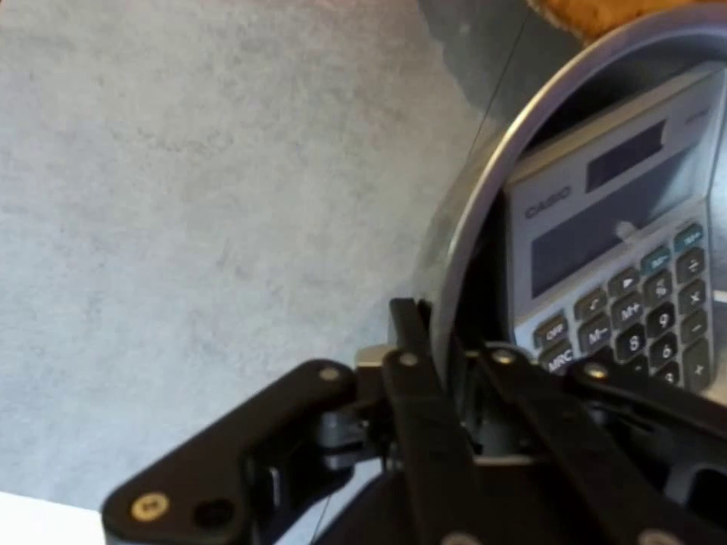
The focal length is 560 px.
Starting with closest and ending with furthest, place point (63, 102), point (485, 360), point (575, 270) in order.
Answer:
point (485, 360), point (575, 270), point (63, 102)

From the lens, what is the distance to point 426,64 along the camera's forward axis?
28.5 cm

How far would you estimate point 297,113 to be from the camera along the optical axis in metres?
0.263

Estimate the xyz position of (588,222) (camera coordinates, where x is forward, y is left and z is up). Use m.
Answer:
(0.171, -0.067, 0.015)

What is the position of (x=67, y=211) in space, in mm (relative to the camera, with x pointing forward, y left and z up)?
(232, 128, 26)

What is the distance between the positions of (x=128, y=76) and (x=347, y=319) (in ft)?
0.499

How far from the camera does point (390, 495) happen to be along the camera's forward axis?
8.8 cm

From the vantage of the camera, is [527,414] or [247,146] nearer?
[527,414]

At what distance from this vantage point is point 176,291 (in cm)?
25.2

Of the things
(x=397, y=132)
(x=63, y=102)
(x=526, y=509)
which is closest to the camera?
(x=526, y=509)

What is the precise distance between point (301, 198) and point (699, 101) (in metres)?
0.161

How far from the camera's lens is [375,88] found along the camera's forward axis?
0.276 meters

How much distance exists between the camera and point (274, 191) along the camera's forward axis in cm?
26.4

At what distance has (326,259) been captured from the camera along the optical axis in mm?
277

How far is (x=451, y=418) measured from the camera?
0.099 m

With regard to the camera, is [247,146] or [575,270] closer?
[575,270]

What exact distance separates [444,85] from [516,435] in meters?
0.224

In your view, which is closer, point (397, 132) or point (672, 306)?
point (672, 306)

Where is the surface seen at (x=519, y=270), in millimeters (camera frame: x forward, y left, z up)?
(162, -44, 1)

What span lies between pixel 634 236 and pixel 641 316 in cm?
3.0

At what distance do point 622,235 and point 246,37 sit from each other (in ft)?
0.588

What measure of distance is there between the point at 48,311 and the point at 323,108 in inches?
6.15

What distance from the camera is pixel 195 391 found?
0.261 meters
